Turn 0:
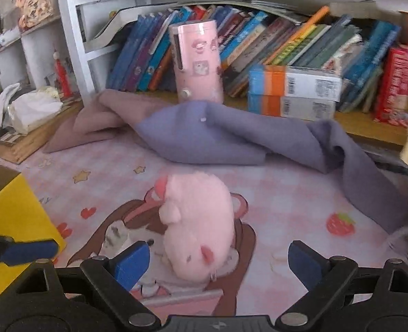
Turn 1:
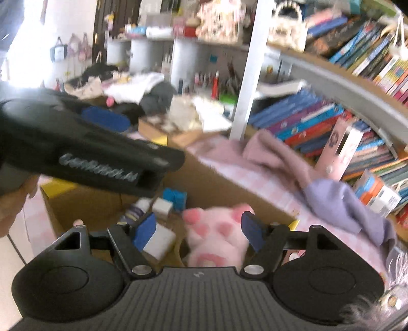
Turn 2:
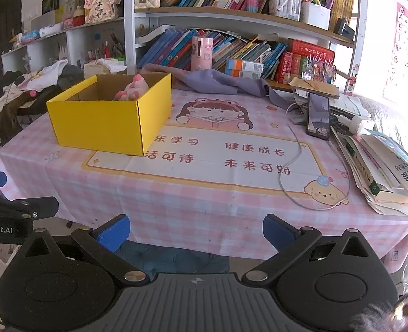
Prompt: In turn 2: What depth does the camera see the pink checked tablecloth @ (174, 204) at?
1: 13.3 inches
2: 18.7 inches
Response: 1

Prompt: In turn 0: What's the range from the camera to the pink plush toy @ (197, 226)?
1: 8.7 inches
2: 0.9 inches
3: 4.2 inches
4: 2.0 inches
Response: 1

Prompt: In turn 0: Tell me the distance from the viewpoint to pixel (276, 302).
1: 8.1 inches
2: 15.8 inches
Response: 1

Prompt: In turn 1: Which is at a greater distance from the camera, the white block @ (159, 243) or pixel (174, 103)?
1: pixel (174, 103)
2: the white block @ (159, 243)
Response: 1

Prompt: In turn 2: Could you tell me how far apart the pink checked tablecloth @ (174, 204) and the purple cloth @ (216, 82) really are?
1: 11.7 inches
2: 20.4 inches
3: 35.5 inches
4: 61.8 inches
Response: 2

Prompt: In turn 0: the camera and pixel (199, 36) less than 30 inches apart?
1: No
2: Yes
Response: 2

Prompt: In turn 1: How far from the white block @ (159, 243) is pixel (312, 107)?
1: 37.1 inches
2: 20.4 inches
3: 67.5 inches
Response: 2

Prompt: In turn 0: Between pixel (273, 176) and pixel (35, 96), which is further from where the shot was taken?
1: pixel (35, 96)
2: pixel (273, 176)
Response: 1

